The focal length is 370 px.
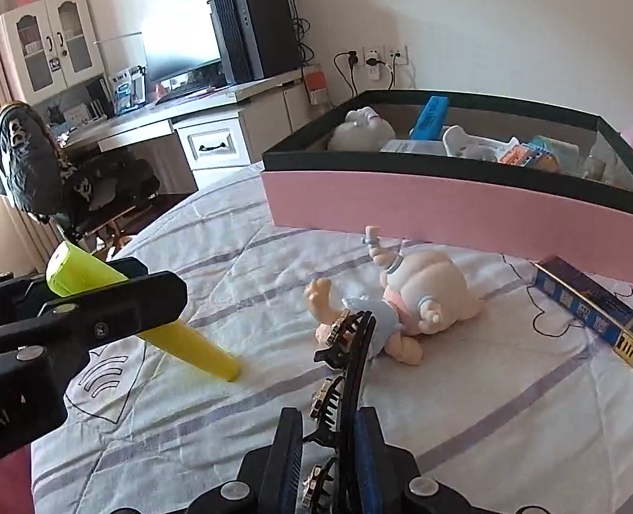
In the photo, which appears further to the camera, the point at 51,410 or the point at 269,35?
the point at 269,35

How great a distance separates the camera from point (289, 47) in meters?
1.29

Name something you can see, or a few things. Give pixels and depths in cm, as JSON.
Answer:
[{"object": "highlighter", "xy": [193, 346], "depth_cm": 14.8}, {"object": "pink storage box", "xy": [452, 205], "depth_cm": 21.3}, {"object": "baby doll", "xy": [416, 301], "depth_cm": 16.0}, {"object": "small blue box", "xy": [597, 310], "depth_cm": 14.5}, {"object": "office chair", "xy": [31, 169], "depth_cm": 123.3}, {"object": "black hair clip", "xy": [345, 390], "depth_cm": 10.7}]

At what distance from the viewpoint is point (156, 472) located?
125 millimetres

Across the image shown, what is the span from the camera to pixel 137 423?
149 millimetres

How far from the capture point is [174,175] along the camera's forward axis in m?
2.25

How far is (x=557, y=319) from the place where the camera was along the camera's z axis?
0.530 ft

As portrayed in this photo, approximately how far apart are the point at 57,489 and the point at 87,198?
174.0 cm

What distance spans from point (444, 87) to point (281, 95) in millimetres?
599

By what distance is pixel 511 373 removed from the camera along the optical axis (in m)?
0.14

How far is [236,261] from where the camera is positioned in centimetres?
25.0

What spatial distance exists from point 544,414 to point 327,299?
4.17 inches

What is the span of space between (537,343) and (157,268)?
0.26 metres

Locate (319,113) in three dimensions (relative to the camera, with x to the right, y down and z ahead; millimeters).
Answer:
(10, -583, 1412)

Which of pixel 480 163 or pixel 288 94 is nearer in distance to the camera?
pixel 480 163

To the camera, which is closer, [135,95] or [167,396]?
[167,396]

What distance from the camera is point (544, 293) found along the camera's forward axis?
0.18 m

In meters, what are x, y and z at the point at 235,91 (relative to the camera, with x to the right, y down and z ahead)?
(-0.252, -0.530, 1.066)
